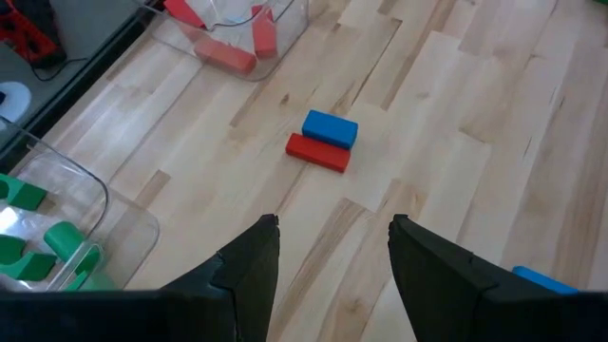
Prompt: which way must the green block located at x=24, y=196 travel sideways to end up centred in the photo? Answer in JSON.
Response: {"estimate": "right"}

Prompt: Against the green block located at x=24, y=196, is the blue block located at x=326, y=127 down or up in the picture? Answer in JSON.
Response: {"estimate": "up"}

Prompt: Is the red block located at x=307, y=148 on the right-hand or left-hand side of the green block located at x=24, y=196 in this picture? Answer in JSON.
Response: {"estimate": "right"}

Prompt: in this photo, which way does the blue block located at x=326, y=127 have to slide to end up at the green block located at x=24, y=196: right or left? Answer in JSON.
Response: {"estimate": "left"}

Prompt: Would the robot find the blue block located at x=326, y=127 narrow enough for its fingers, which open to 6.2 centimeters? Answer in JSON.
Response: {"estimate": true}

